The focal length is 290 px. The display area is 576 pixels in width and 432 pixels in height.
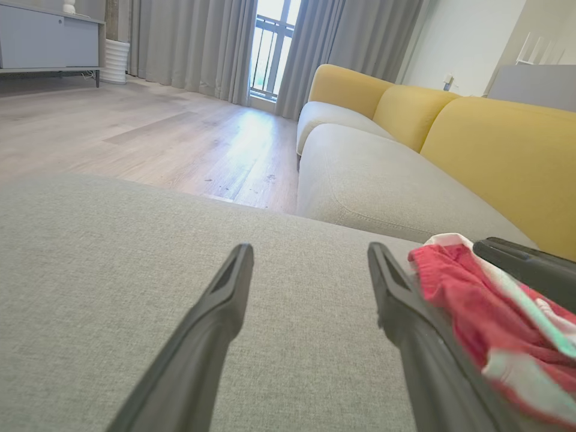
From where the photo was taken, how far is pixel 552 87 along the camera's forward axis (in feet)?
3.808

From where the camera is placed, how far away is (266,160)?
1.853 meters

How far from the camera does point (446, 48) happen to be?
2.199 m

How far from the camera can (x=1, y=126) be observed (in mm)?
1357

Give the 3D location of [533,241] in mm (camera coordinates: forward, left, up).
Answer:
(721, -654, -67)

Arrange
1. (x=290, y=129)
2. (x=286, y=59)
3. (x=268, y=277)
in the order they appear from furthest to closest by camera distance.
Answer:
(x=286, y=59) → (x=290, y=129) → (x=268, y=277)

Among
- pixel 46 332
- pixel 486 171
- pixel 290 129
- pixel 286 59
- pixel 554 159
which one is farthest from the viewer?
pixel 286 59

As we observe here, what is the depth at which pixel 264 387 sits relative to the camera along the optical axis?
17.2 centimetres

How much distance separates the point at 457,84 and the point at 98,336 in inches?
92.77

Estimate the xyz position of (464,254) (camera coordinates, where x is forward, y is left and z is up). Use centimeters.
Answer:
(27.6, -17.5, -3.8)

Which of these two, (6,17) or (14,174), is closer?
(14,174)

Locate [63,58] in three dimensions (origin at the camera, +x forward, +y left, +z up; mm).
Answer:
(2046, 1504, 1060)

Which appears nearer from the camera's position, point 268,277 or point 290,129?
point 268,277

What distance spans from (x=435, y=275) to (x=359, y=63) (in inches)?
138.23

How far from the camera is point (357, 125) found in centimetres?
170.1

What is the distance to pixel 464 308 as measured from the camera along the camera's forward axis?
21.8 cm

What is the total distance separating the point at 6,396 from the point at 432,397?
201mm

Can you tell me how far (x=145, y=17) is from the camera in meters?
3.105

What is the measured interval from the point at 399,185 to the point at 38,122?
1743 mm

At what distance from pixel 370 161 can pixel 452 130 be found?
691mm

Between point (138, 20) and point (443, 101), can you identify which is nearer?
point (443, 101)

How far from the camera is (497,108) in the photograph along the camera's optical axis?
107.1 centimetres

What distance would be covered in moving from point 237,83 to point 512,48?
2640 millimetres
